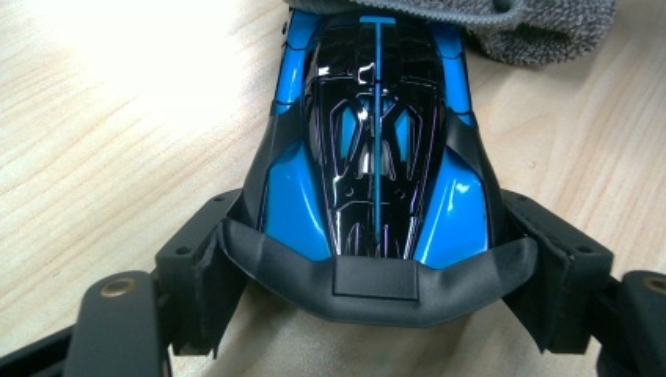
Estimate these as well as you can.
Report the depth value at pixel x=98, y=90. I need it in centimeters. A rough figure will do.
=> 14
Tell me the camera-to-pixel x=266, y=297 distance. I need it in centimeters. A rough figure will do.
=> 10
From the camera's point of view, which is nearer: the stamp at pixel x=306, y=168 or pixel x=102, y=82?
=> stamp not found
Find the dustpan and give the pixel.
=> not visible
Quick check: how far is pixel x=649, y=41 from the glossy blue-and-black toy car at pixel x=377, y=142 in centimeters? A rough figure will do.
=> 17
